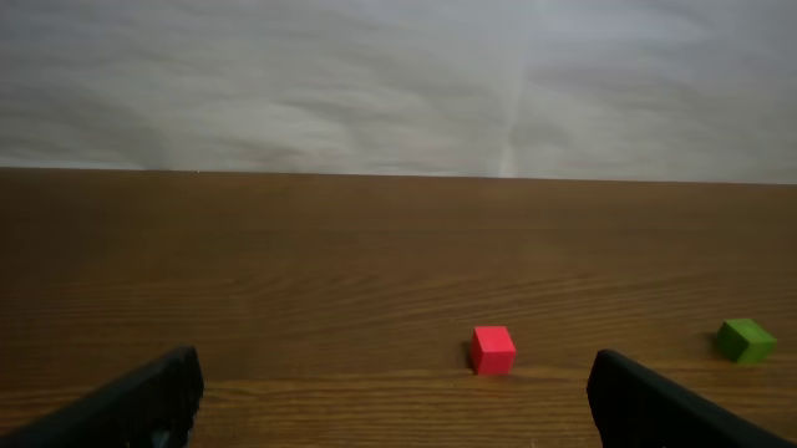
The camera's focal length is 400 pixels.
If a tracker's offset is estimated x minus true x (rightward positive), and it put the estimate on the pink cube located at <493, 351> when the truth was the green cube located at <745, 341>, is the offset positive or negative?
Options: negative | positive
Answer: negative
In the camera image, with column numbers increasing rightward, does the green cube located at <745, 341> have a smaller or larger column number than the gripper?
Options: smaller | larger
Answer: larger
